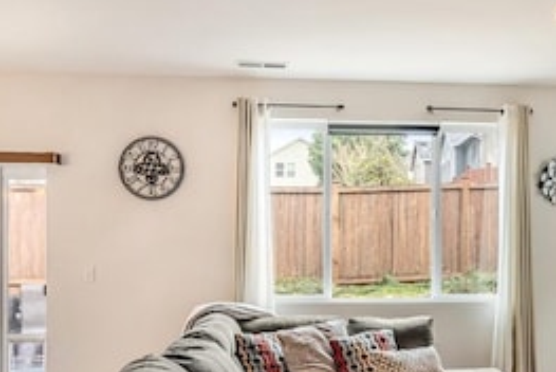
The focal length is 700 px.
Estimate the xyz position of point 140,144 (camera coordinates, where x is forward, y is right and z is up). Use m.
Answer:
(5.61, -1.04, 0.30)

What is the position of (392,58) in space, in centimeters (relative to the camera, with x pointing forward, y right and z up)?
(497, 82, 89)

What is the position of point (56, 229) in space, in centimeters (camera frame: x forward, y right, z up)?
(557, -168, -35)

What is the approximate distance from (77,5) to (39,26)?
52 cm

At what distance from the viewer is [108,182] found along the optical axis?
220 inches

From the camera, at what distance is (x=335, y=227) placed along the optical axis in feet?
18.5

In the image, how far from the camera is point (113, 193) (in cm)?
559

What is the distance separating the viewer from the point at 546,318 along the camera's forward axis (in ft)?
17.9

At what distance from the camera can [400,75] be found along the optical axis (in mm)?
5435

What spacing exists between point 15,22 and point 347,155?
2.57m

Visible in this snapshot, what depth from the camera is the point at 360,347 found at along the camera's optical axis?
4364 mm

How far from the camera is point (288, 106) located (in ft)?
18.4

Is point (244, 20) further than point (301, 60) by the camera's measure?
No

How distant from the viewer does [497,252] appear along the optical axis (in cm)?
549

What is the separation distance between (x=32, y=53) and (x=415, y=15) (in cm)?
269

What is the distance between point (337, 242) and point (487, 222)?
1.24 metres

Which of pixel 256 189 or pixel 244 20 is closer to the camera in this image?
pixel 244 20

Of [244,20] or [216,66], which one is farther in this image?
[216,66]

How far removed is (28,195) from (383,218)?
2790 millimetres

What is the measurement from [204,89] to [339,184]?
51.2 inches

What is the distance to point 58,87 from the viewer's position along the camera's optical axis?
18.6 ft
